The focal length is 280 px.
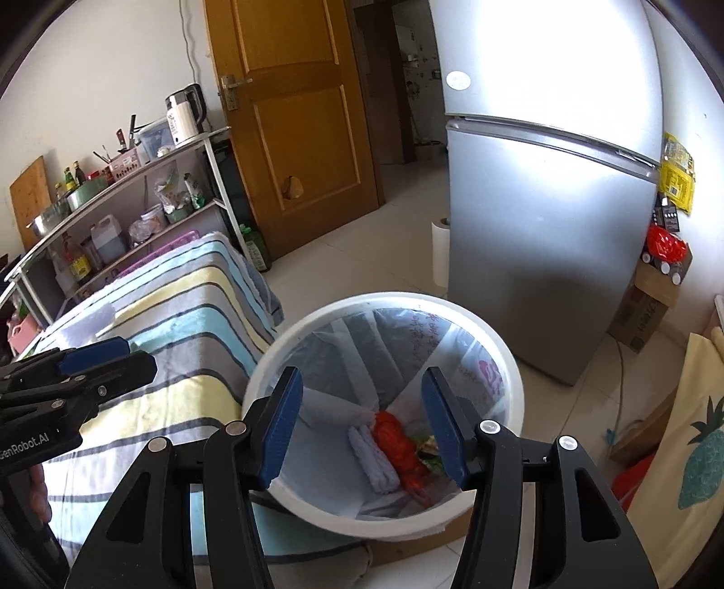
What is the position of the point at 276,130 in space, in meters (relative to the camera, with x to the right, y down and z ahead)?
(-0.392, -0.814, 1.076)

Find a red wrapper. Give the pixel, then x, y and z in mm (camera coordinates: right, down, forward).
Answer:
(398, 444), at (50, 181, 327)

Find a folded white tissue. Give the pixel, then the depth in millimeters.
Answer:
(375, 462), 308 millimeters

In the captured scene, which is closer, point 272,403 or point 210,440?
point 210,440

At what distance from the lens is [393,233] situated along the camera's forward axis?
1421 millimetres

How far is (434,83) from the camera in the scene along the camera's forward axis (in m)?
2.525

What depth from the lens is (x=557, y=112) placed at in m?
0.305

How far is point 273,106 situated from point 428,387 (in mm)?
1368

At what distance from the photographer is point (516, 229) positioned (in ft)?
1.686

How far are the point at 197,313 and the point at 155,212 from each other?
47.04 inches

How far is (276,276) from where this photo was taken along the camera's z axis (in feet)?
4.185

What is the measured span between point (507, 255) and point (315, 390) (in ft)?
1.693

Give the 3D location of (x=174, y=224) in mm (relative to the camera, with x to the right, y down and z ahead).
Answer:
(-901, -386, 1093)

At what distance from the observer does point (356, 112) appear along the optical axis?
1273 mm

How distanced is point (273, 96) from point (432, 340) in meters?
1.291

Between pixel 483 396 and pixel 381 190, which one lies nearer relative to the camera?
pixel 483 396

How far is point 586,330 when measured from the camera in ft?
1.563

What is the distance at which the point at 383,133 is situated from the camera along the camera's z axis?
2.475 m

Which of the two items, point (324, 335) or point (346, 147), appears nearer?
point (324, 335)

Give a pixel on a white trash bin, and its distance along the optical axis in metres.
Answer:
[389,301], 0.303 metres
